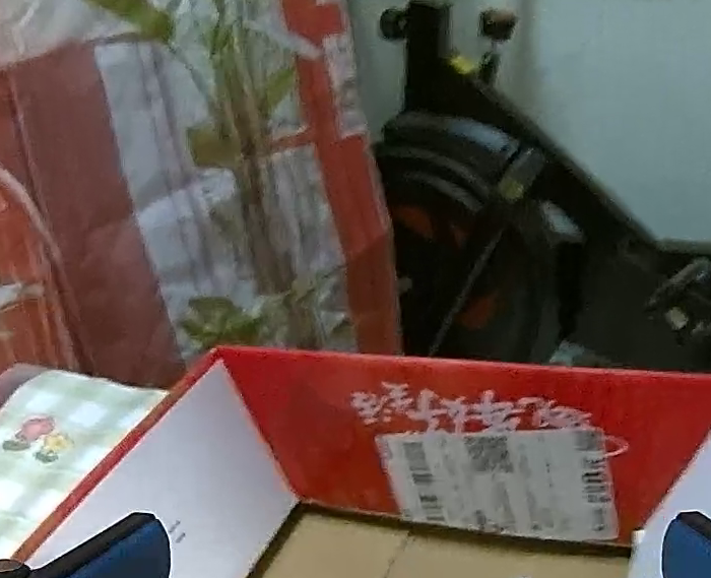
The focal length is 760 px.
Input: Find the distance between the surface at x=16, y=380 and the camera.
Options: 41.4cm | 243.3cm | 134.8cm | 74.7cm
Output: 74.7cm
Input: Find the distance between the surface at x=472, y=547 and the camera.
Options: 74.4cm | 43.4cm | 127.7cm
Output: 43.4cm
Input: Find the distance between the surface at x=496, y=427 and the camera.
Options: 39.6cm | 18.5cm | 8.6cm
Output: 39.6cm
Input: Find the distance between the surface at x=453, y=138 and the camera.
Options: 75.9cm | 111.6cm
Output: 111.6cm
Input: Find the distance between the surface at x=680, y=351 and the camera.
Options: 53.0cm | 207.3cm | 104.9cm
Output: 104.9cm
